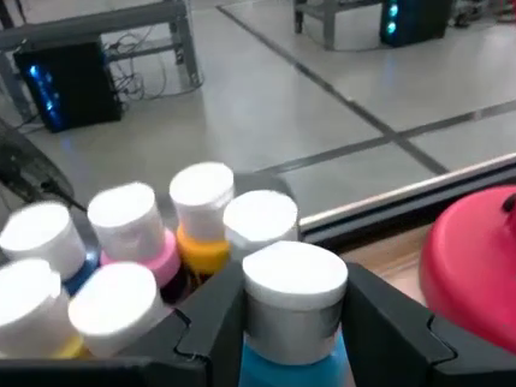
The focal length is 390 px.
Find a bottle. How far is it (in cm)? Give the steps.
Position in the image: (136, 239)
Edge pixels: (102, 258), (173, 236)
Apparent size = √((173 − 102)² + (258 − 236)²) = 74 px
Actual size ≈ 2.9 cm
Distance from the camera = focal length × actual size ÷ apparent size = 390 × 2.9 ÷ 74 = 15.3 cm
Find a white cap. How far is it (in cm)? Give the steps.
Position in the image: (40, 234)
Edge pixels: (7, 220), (84, 250)
Apparent size = √((84 − 7)² + (250 − 220)²) = 83 px
Actual size ≈ 3.2 cm
Distance from the camera = focal length × actual size ÷ apparent size = 390 × 3.2 ÷ 83 = 15.0 cm
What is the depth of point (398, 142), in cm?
197.7
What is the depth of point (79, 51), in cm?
219.4
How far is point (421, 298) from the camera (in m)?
0.229
